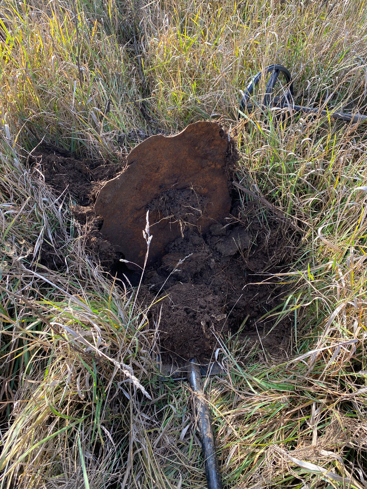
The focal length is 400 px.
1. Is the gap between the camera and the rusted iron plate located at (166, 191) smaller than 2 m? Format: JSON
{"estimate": true}
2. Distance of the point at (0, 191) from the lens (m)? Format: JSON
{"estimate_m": 1.43}
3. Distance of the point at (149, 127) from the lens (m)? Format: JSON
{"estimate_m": 1.81}
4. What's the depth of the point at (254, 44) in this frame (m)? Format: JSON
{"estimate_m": 1.92}
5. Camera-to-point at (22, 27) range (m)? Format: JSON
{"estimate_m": 1.74}
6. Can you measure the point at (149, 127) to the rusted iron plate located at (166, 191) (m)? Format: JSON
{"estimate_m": 0.51}
